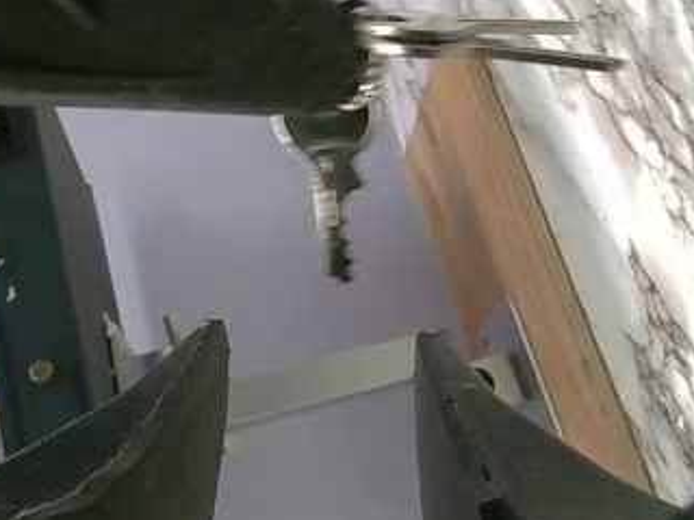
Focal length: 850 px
| camera-nearest of the point at (176,501) and the point at (692,94) | point at (176,501) |
| the point at (493,436) range from camera (inches) | 3.8 |
| the point at (675,391) camera depth (inches) | 16.0 |
| the point at (70,1) or the point at (673,157) farther away | point at (673,157) |
| camera range to the point at (367,464) (inches) | 27.8 |
| measured distance the point at (176,501) to the point at (493,436) (inches) | 1.5 |
| distance between the point at (367,464) and the point at (70,1) (inches) | 24.8 |
